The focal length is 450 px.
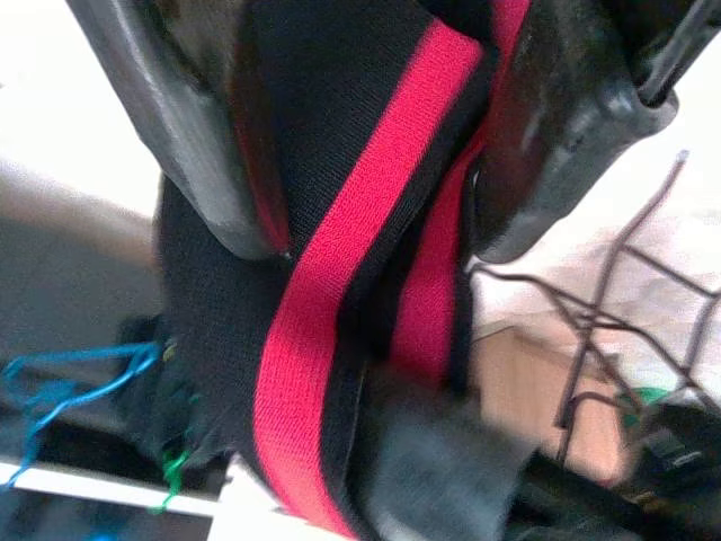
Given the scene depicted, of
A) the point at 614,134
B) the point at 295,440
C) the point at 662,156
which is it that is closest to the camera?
the point at 614,134

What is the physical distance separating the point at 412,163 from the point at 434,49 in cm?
2.6

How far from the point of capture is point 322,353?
0.087 metres

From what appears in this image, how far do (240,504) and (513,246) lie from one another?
80.4cm

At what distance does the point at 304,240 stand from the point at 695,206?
1189 millimetres

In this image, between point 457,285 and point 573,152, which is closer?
point 573,152

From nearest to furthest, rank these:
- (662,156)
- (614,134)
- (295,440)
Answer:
(614,134), (295,440), (662,156)

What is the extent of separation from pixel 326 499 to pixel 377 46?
9.2 cm

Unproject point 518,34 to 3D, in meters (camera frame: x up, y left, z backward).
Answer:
(0.041, -0.027, -0.075)

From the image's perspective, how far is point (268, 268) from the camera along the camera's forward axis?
0.093m

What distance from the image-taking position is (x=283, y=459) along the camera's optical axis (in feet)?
0.277

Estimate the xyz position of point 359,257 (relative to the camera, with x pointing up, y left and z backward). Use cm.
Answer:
(0.4, 0.0, -9.2)

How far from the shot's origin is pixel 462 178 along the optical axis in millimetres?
93

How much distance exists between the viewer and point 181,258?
99 mm

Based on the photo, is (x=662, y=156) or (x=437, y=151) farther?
(x=662, y=156)

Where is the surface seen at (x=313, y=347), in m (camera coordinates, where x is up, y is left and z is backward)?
(-0.014, 0.009, -0.087)

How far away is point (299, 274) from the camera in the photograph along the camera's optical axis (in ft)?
0.303

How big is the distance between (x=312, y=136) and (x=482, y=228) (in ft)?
0.132

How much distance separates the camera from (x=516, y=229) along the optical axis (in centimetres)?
8.6

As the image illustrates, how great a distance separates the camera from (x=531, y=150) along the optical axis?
0.228 ft

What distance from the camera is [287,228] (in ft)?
0.303

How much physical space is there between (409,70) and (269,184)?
3.8cm
